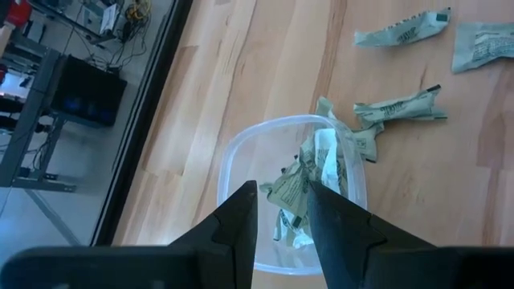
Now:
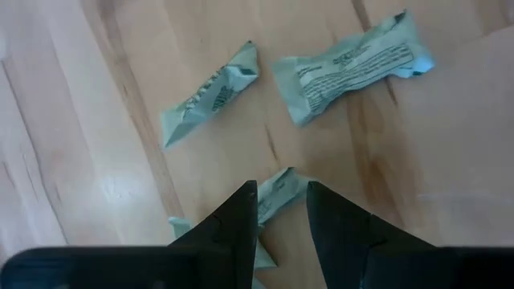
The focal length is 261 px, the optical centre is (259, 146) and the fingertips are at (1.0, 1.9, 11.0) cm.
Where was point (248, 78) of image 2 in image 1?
[436, 27]
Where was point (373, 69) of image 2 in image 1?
out of view
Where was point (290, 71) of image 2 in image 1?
[471, 32]
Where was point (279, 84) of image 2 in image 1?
[457, 37]
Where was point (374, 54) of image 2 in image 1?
out of view
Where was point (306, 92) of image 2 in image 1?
[475, 48]
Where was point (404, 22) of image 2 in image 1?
out of view
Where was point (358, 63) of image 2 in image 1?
out of view
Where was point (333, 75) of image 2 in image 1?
[507, 38]
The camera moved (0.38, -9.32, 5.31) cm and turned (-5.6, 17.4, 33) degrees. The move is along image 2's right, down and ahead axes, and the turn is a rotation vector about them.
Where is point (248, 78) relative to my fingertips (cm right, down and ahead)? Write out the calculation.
Match in image 1: (436, 27)
Lens distortion: small
Without the rotation = (436, 27) rotated by (5.6, -17.4, -33) degrees = (257, -44)
Shift in y = -44 - 78 = -122 px
Pixels from centre = -44 - 146 = -190 px
Depth = (focal length × move down - pixels from centre × move ahead) / shift = (261 × (-9.32) - (-190) × 5.31) / (-122) = (-2432.52 - (-1008.9)) / (-122) = -1423.62 / (-122) = 11.7 cm
Right of the camera = (x - centre x) × depth / focal length = (248 - 259) × 11.7 / 261 = -0.5 cm
Down from the camera = (y - centre y) × depth / focal length = (78 - 146) × 11.7 / 261 = -3.0 cm
From the fingertips = (right, down, depth) - fingertips = (-0.5, -3.0, 11.7) - (1.0, 1.9, 11.0) = (-1.5, -4.9, 0.7) cm
Between the fingers? no
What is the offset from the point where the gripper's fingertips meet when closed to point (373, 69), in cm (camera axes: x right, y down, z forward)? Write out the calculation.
Match in image 1: out of view, so can't triangulate
Estimated depth ≈ 9.4 cm
Right of the camera = (x - centre x) × depth / focal length = (373 - 259) × 9.4 / 261 = 4.1 cm
Down from the camera = (y - centre y) × depth / focal length = (69 - 146) × 9.4 / 261 = -2.8 cm
From the fingertips = (right, down, depth) - fingertips = (4.1, -2.8, 9.4) - (1.0, 1.9, 11.0) = (3.1, -4.7, -1.6) cm
Between the fingers? no
